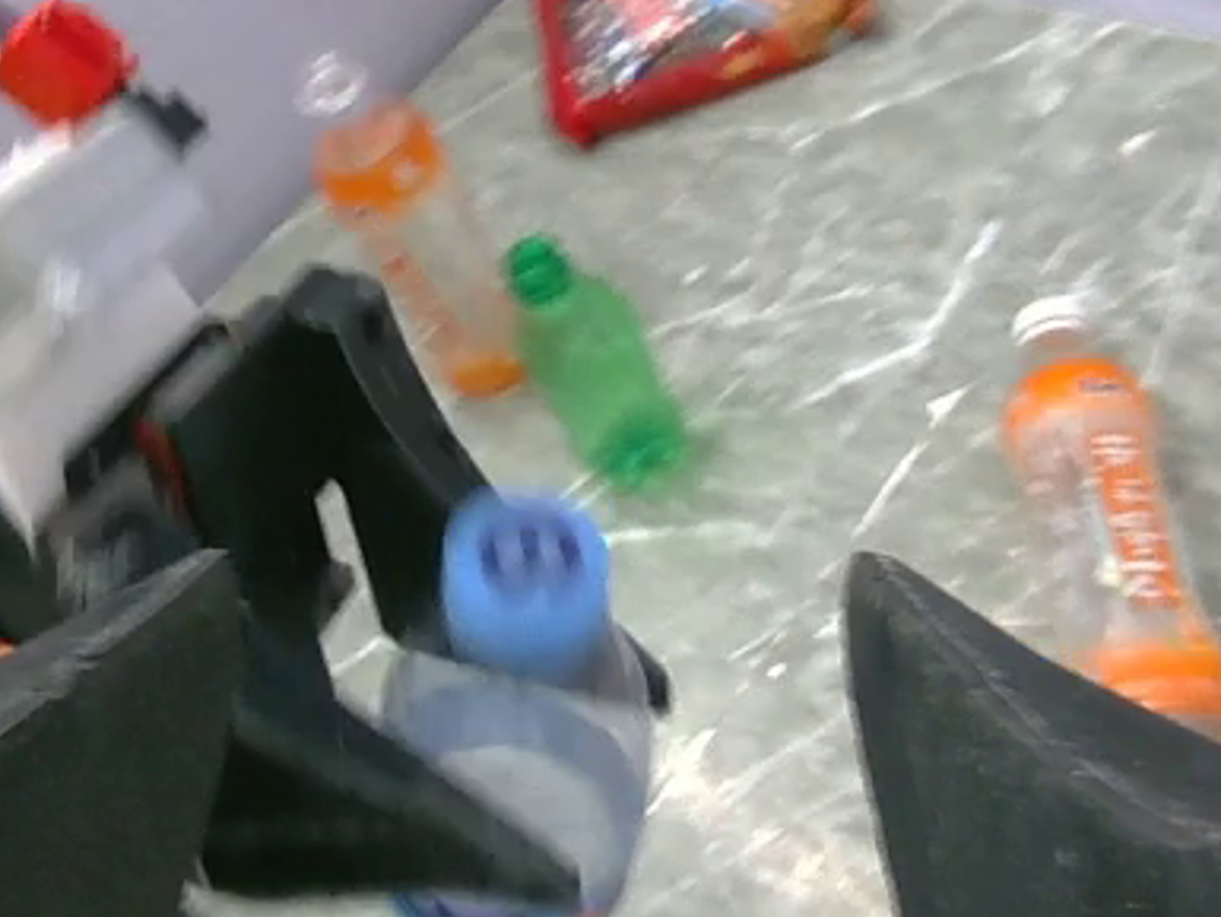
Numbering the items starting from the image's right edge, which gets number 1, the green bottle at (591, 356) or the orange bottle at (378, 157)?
the green bottle
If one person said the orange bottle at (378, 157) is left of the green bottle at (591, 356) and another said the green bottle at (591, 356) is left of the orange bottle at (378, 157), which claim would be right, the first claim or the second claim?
the first claim
